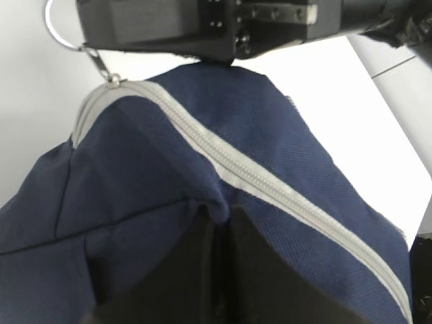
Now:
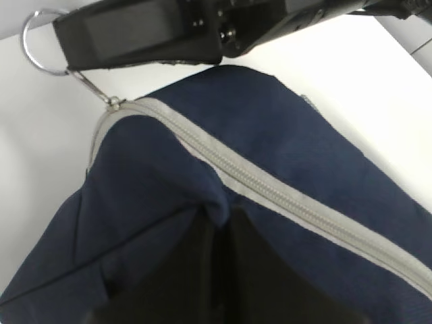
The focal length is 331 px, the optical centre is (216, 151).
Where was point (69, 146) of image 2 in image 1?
[45, 100]
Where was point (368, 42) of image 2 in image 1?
[338, 61]
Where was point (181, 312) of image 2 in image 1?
on the gripper
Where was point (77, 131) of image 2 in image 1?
[55, 87]
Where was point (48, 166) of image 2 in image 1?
[19, 116]
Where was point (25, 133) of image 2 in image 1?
[0, 77]
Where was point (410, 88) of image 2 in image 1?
[366, 110]
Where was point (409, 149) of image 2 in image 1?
[357, 164]
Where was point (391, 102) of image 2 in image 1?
[349, 120]
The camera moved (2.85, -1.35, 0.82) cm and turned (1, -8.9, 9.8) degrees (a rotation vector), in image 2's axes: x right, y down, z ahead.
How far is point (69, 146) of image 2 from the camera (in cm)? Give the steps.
Same point in image 1: (45, 100)
Lens distortion: small
With the camera's turn undone = (45, 100) rotated by (-1, 8.9, -9.8) degrees = (101, 133)
Parallax in x = 101 − 69 = 32 px
Pixels from centre = 101 − 216 = -115 px
Depth = (focal length × move right − pixels from centre × move ahead) / parallax = (331 × 2.85 − (-115) × 0.82) / 32 = (943.35 − (-94.3)) / 32 = 1037.65 / 32 = 32.4 cm
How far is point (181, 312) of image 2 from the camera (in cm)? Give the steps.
Same point in image 1: it moves with the camera, so can't triangulate
Estimated depth ≈ 5.7 cm
